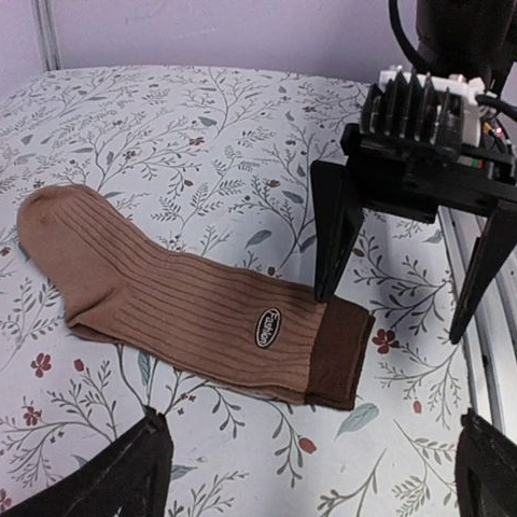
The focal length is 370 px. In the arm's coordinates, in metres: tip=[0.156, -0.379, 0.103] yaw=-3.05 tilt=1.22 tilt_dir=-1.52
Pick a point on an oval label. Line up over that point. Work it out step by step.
Oval label: at (267, 329)
Where the gripper would land: (291, 486)
Error right in the picture ≈ -0.017 m
Error up in the picture ≈ 0.092 m
Picture right, in the arm's axes = (cos(yaw), sin(yaw)) = (cos(-3.05), sin(-3.05)) = (-0.996, -0.091)
Picture up, in the arm's axes = (-sin(yaw), cos(yaw)) = (0.091, -0.996)
Move = error right × picture right + error up × picture up = -0.017 × (-0.996, -0.091) + 0.092 × (0.091, -0.996) = (0.025, -0.090) m
Goal = tip + move = (0.156, -0.379) + (0.025, -0.090) = (0.181, -0.469) m
Distance to move = √(0.025² + (-0.090)²) = 0.093 m
Lined up before the move (within 0.02 m)? 0.093 ≥ 0.02, so no
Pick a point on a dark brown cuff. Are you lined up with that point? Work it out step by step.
Dark brown cuff: at (337, 360)
Where the gripper would land: (291, 486)
Error right in the picture ≈ 0.025 m
Error up in the picture ≈ 0.072 m
Picture right, in the arm's axes = (cos(yaw), sin(yaw)) = (cos(-3.05), sin(-3.05)) = (-0.996, -0.091)
Picture up, in the arm's axes = (-sin(yaw), cos(yaw)) = (0.091, -0.996)
Move = error right × picture right + error up × picture up = 0.025 × (-0.996, -0.091) + 0.072 × (0.091, -0.996) = (-0.018, -0.074) m
Goal = tip + move = (0.156, -0.379) + (-0.018, -0.074) = (0.138, -0.453) m
Distance to move = √((-0.018)² + (-0.074)²) = 0.076 m
Lined up (within 0.02 m)? 0.076 ≥ 0.02, so no
